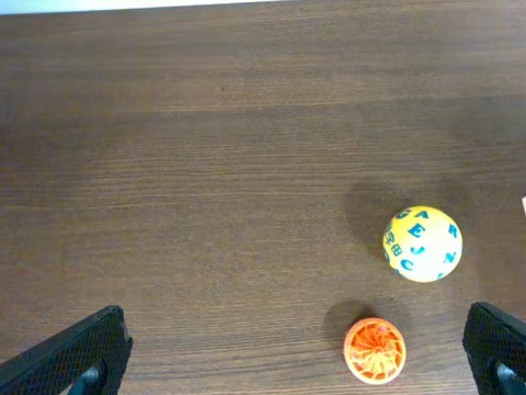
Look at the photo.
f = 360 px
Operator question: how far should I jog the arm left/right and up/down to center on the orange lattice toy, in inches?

right: 2.4 / down: 6.7

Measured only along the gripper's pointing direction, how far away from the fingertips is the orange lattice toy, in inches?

5.6

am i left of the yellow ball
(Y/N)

Y

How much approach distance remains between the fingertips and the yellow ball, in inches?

6.9

